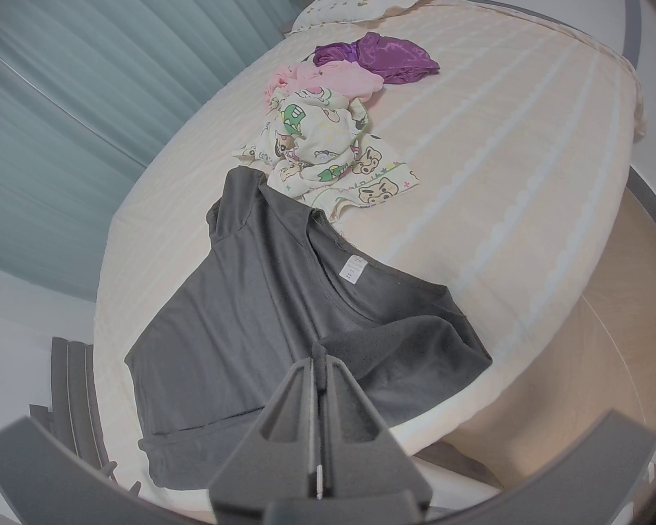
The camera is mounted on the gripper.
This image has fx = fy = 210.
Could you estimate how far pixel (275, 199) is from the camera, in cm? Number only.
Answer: 29.0
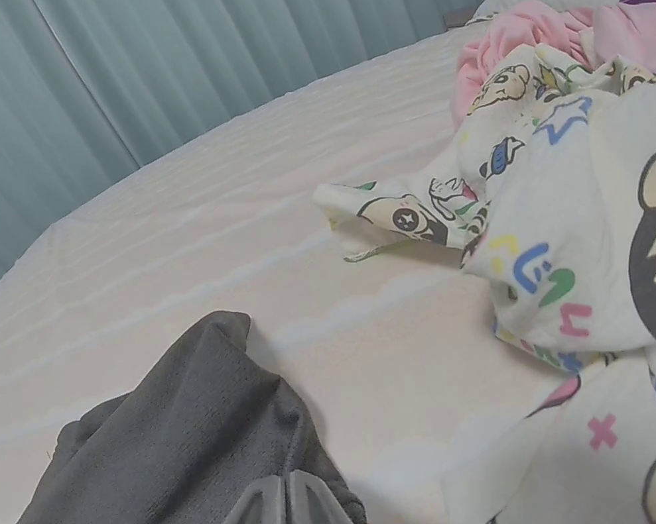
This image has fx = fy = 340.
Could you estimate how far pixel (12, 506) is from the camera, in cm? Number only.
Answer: 11.3
